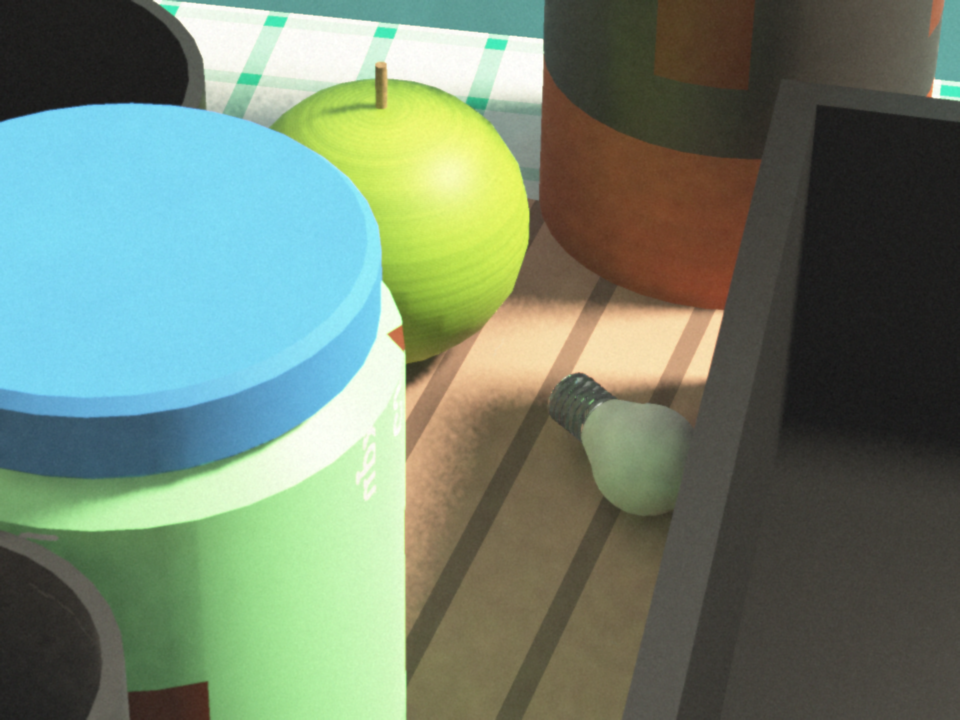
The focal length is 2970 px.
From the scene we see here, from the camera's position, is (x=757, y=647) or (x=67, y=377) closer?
(x=67, y=377)

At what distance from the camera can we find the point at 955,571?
58.4 cm

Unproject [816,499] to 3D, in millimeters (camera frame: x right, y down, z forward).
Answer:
(68, 28, 601)

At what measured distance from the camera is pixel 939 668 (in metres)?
0.562

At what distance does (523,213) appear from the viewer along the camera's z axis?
625 mm

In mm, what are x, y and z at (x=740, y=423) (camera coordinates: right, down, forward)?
(44, 11, 504)

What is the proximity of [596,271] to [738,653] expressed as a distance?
5.13 inches

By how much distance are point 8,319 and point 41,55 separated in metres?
0.171

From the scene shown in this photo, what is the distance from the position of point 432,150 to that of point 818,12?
0.085 meters

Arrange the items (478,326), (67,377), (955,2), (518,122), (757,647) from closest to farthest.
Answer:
1. (67,377)
2. (757,647)
3. (478,326)
4. (518,122)
5. (955,2)

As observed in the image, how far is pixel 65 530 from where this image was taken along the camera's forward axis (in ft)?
1.407

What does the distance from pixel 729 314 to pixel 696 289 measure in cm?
12.7

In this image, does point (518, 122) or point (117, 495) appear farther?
point (518, 122)

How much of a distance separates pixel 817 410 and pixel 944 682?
0.277 feet

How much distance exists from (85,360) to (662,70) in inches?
8.99

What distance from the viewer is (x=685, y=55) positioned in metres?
0.622

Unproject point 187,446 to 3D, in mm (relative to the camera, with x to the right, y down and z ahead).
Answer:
(-42, 12, 427)

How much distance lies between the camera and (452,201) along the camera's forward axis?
60.6 centimetres

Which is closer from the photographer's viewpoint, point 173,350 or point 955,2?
point 173,350

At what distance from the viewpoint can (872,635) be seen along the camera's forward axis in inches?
22.40

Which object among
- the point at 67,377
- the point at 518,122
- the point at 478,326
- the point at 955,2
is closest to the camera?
the point at 67,377

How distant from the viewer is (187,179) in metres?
0.466

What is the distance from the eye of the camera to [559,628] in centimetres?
57.4
